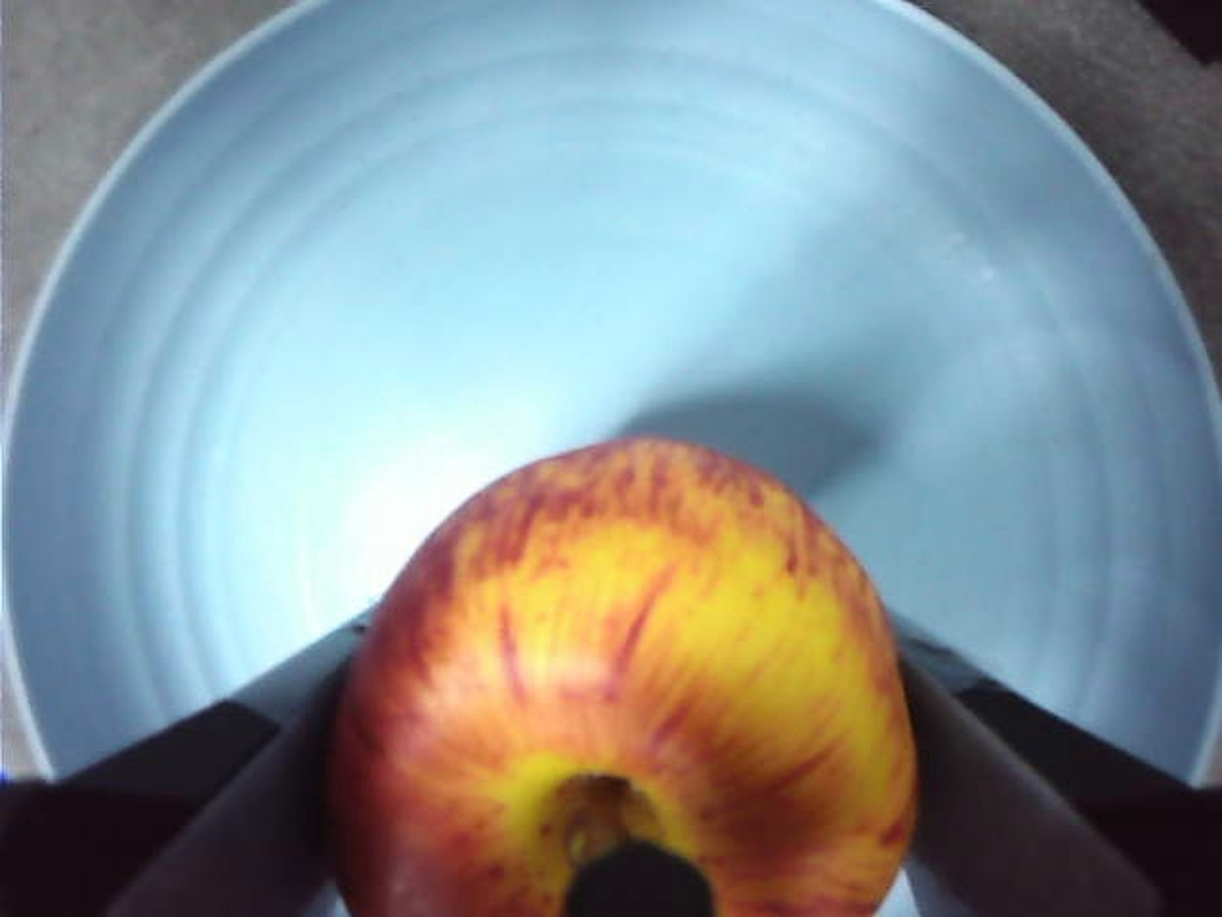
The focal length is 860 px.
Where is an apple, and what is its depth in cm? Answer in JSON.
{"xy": [634, 648], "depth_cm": 8.0}
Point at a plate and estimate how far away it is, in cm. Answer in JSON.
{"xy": [426, 247], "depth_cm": 15.3}
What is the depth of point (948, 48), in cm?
12.7
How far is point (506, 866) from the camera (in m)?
0.09
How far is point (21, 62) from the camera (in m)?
0.16
